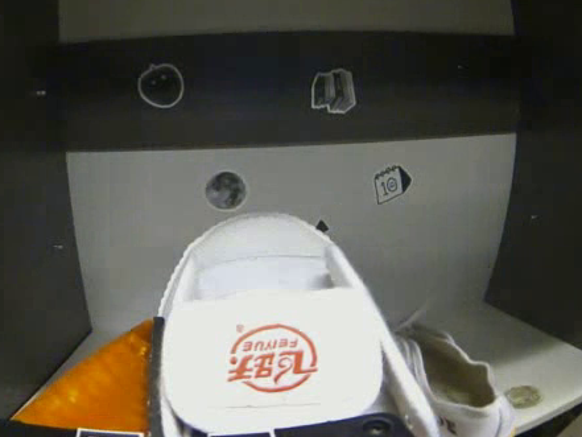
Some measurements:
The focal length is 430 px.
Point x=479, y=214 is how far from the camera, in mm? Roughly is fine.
451 millimetres

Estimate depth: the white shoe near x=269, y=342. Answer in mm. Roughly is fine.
105 millimetres

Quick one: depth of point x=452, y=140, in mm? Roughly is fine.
409 millimetres

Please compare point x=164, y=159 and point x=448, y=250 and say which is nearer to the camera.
point x=164, y=159

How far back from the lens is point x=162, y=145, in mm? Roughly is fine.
361 millimetres

